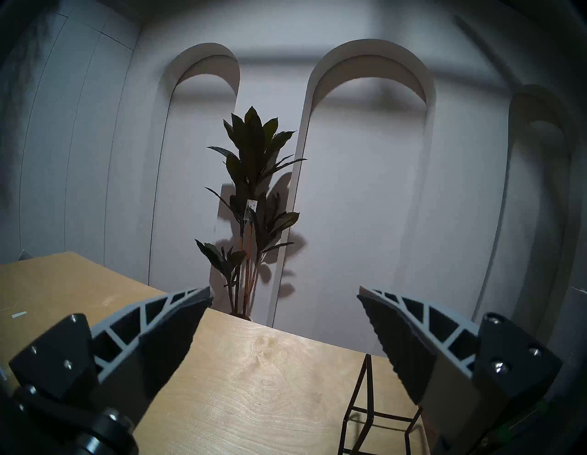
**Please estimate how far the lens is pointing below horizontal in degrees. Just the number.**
8

